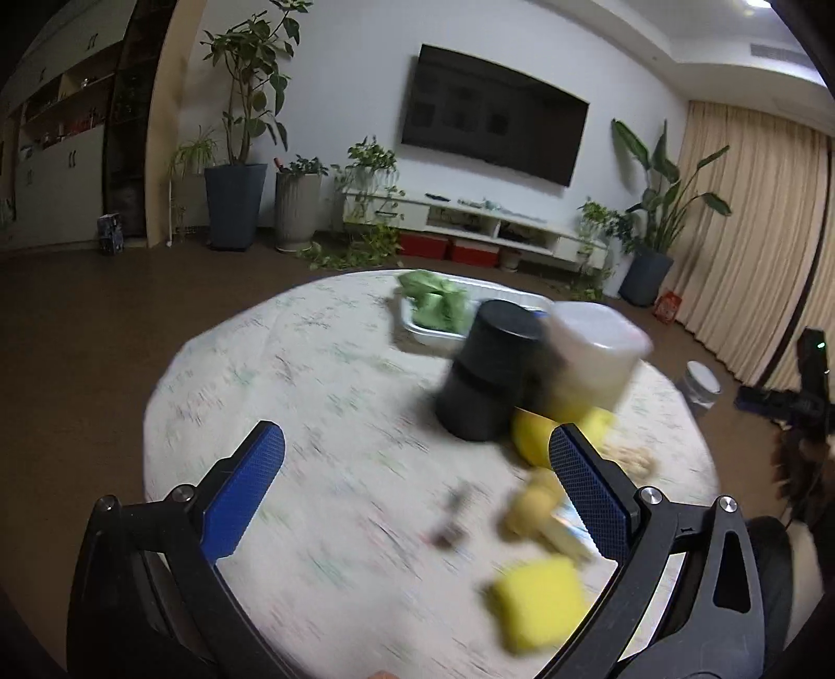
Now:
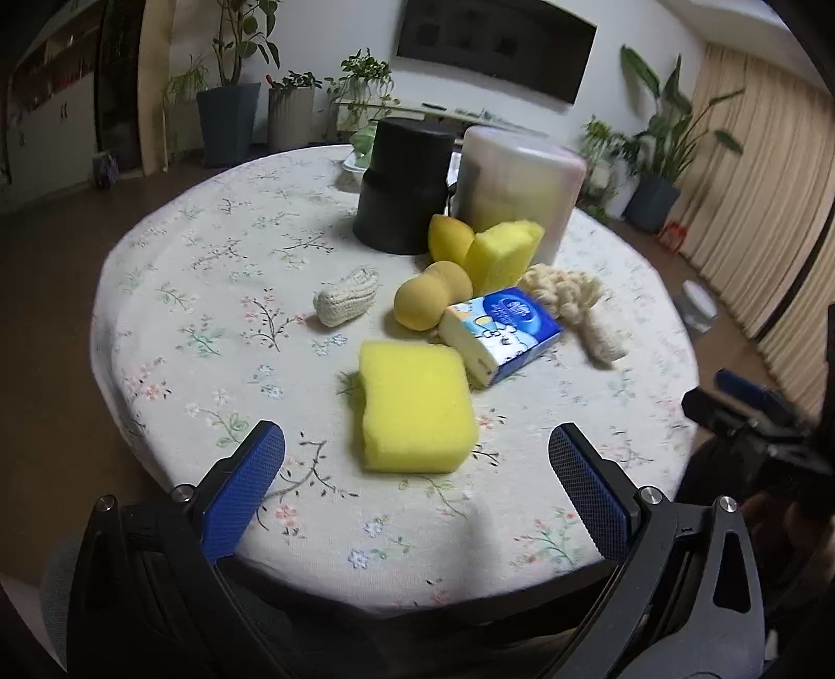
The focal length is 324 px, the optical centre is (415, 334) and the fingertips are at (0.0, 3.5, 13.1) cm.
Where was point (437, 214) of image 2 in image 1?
[522, 408]
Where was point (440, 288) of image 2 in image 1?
[547, 503]
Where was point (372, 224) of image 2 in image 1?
[461, 418]
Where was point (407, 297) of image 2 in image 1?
[521, 514]
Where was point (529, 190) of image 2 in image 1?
[605, 381]
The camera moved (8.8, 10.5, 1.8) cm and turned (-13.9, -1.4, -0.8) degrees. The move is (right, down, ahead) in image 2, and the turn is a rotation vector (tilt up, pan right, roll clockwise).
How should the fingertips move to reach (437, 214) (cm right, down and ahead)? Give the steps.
Same point in image 1: (522, 408)
Lens distortion: too large to triangulate
Estimated depth ≈ 26.1 cm
Right of the camera ≈ 1.9 cm
Down from the camera ≈ -10.2 cm
Offset = (right, down, depth) - fingertips = (1.9, -10.2, 26.1) - (0.0, 3.5, 13.1) = (1.9, -13.7, 13.0) cm
Between the fingers? no
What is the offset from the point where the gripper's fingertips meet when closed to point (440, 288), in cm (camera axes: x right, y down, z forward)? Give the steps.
Same point in image 1: (547, 503)
Lens distortion: too large to triangulate
Estimated depth ≈ 20.7 cm
Right of the camera = (x - centre x) · depth / focal length = (440 - 415) · 20.7 / 324 = 1.6 cm
Down from the camera = (y - centre y) · depth / focal length = (288 - 334) · 20.7 / 324 = -2.9 cm
Offset = (right, down, depth) - fingertips = (1.6, -2.9, 20.7) - (0.0, 3.5, 13.1) = (1.6, -6.4, 7.6) cm
Between the fingers? no
